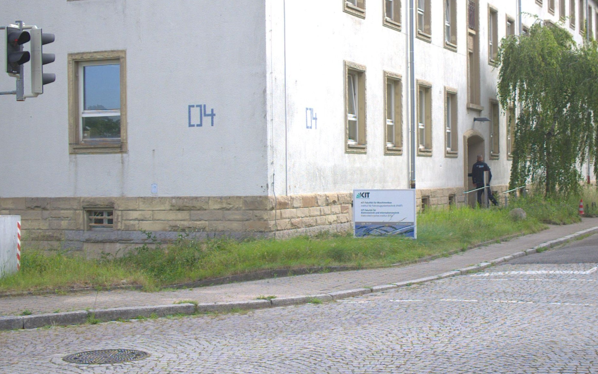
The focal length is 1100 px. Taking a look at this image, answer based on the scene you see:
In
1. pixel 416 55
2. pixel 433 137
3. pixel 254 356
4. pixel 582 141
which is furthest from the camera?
pixel 582 141

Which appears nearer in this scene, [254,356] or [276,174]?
[254,356]

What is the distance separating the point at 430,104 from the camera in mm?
33643

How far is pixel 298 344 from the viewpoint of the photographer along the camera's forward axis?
10275 mm

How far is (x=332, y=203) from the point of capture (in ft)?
84.1

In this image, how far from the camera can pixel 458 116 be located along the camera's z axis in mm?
36324

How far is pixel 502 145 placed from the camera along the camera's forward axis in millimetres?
41854

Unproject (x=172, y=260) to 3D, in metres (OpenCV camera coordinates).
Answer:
(-2.47, 1.44, 21.54)

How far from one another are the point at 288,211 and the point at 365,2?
7369 millimetres

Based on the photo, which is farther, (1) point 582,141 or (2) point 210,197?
(1) point 582,141

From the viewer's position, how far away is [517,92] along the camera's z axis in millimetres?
41432

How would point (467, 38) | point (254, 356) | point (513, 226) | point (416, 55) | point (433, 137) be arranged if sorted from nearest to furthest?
point (254, 356)
point (513, 226)
point (416, 55)
point (433, 137)
point (467, 38)

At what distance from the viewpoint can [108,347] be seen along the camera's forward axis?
10.5m

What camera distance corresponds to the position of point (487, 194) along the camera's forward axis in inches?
1397

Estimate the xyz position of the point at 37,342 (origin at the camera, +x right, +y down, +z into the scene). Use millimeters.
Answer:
(-2638, 1551, 11107)

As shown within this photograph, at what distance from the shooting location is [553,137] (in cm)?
3981

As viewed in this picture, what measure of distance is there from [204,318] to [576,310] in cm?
444

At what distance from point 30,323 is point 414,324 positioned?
4.36 metres

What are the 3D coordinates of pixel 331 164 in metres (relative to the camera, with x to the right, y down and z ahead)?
(0.76, -0.52, 25.68)

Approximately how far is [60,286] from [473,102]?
24732 mm

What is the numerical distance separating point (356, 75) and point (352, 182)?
2.64 m

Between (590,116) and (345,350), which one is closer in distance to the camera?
(345,350)

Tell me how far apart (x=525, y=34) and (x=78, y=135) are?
20151 mm
